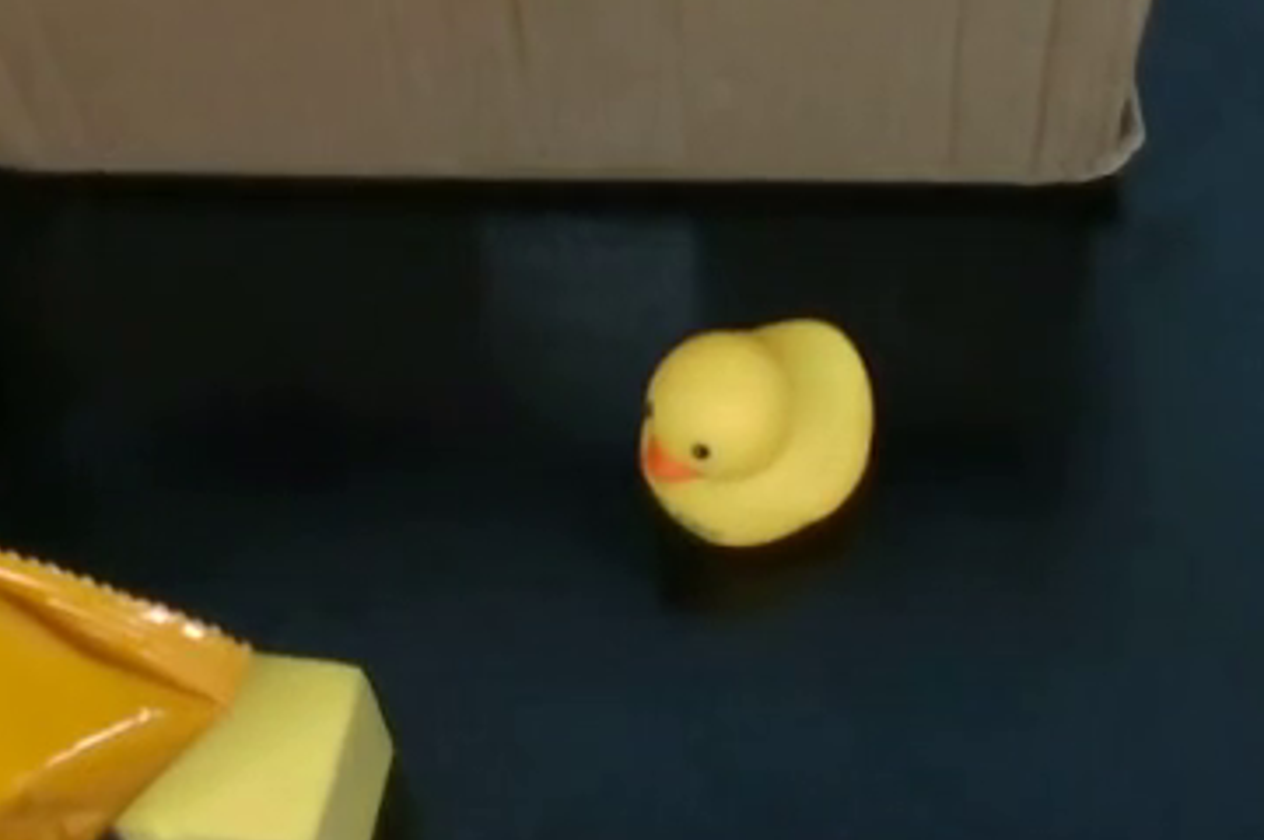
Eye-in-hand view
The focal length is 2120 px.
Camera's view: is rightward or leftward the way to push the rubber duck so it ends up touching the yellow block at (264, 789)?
leftward
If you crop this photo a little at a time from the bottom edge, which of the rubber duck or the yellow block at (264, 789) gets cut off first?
the yellow block
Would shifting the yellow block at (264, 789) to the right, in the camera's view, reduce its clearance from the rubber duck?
yes
